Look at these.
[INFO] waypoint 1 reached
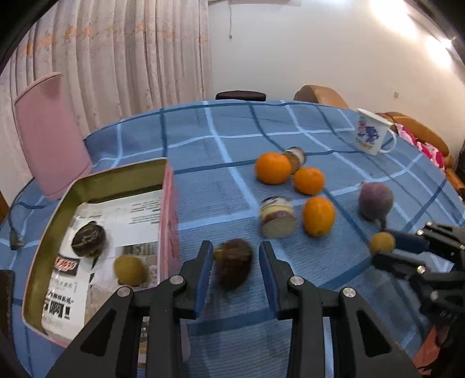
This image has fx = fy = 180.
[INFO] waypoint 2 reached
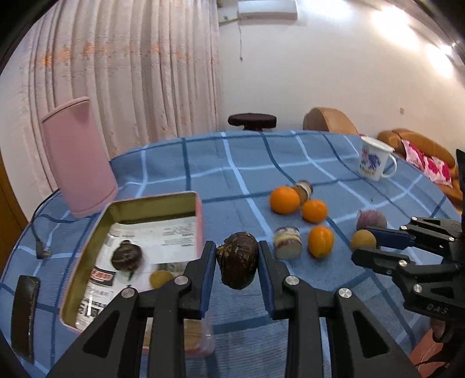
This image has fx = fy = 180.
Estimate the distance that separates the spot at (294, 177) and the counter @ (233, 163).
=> 0.145 metres
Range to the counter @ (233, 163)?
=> 0.414 metres
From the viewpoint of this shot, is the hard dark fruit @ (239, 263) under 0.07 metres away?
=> No
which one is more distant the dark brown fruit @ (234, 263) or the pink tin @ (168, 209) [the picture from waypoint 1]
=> The pink tin
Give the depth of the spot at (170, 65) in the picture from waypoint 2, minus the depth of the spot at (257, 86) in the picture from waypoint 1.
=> -1.015 metres
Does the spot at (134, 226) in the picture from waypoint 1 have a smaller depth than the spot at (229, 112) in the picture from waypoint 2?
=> Yes
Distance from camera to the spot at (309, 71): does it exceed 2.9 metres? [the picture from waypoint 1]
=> No
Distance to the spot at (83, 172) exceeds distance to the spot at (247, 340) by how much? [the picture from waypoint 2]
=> 0.119 metres
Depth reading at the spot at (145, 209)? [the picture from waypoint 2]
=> 0.250 metres
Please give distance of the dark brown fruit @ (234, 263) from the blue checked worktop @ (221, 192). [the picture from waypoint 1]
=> 0.121 metres
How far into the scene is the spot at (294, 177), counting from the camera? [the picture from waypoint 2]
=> 0.368 metres
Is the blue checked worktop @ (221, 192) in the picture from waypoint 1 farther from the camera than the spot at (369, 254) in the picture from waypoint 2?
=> Yes
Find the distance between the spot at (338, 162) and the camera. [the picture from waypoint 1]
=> 0.281 metres
